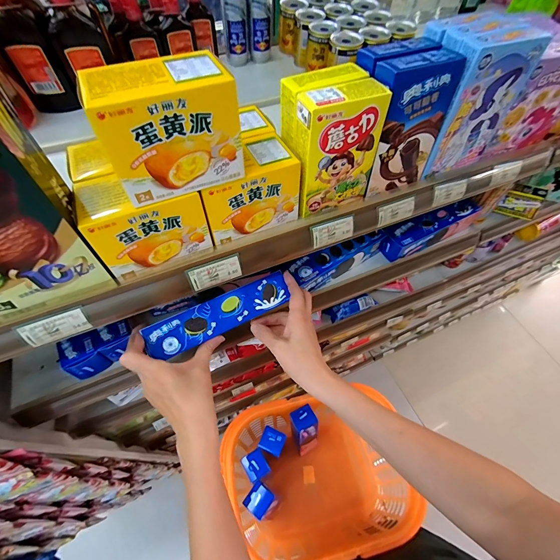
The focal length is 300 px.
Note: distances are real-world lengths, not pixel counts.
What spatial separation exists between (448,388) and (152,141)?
2078 millimetres

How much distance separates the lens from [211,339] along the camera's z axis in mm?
405

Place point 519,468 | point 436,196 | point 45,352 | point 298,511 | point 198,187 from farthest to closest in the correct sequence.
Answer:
point 519,468 → point 298,511 → point 45,352 → point 436,196 → point 198,187

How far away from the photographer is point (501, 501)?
291 mm

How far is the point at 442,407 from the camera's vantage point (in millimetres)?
1801

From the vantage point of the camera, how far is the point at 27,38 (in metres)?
0.489

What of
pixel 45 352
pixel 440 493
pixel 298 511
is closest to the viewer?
pixel 440 493

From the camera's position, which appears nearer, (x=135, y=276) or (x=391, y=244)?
(x=135, y=276)

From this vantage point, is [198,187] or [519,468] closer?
[198,187]

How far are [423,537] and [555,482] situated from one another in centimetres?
158.6

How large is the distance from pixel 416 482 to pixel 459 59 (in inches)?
17.59

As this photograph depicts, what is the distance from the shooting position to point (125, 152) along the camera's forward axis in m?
0.229

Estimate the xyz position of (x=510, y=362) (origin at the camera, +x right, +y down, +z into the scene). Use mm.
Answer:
(1278, 460, 1676)

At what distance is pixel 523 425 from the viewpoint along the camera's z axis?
1.619m

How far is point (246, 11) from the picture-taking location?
620 mm

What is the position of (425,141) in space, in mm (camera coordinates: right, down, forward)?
(174, -166, 360)

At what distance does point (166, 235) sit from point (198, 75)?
0.473 ft

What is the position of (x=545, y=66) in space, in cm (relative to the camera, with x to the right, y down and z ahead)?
(30.2, -24.2, 34.3)

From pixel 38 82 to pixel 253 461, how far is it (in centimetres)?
84.7

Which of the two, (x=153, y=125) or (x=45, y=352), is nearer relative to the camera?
(x=153, y=125)

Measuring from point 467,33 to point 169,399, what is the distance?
0.503m

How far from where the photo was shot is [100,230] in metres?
0.266

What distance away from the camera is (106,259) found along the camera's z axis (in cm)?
29.6
